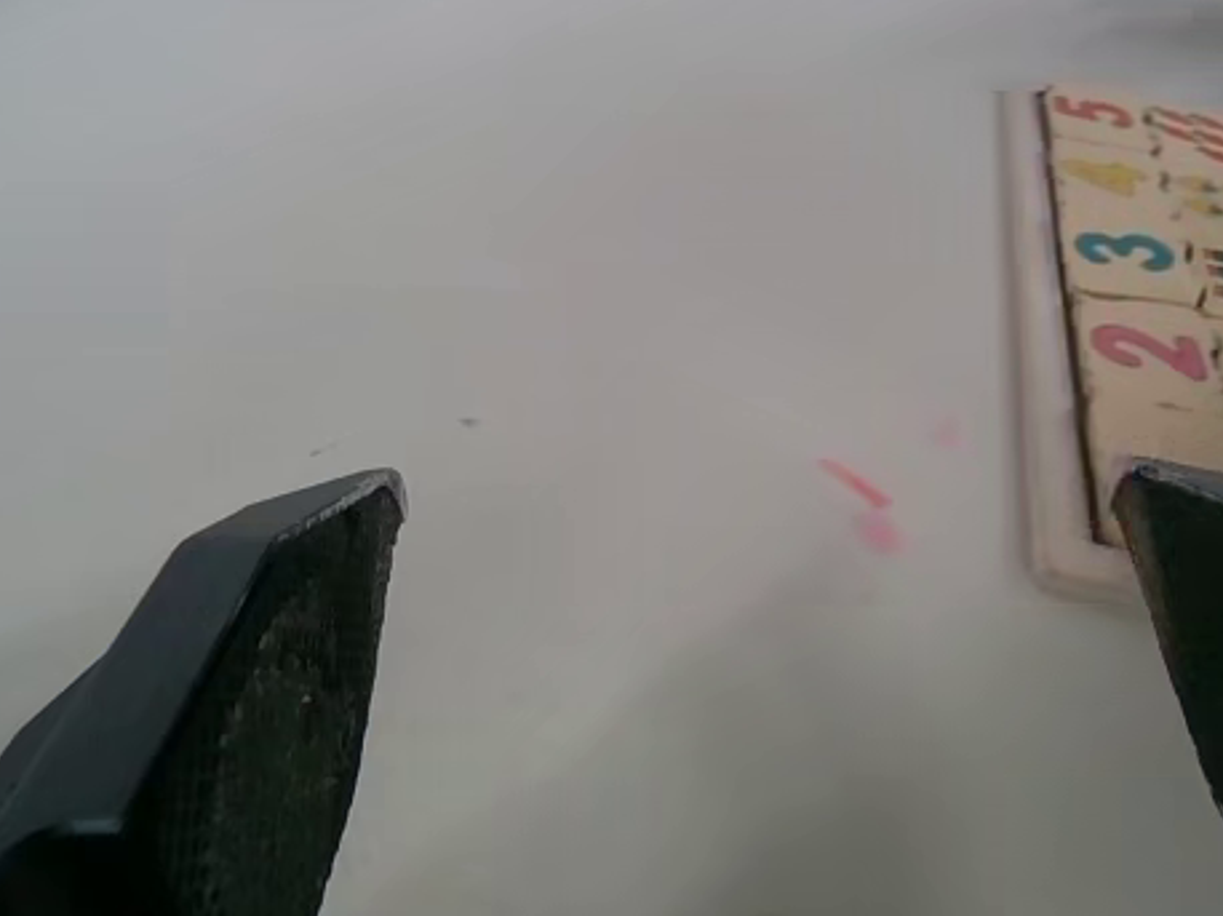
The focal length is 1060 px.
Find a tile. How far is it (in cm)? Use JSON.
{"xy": [1146, 353], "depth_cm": 20.8}
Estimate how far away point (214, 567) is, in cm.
7.0
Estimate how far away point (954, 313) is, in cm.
22.3
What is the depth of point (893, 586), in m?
0.165
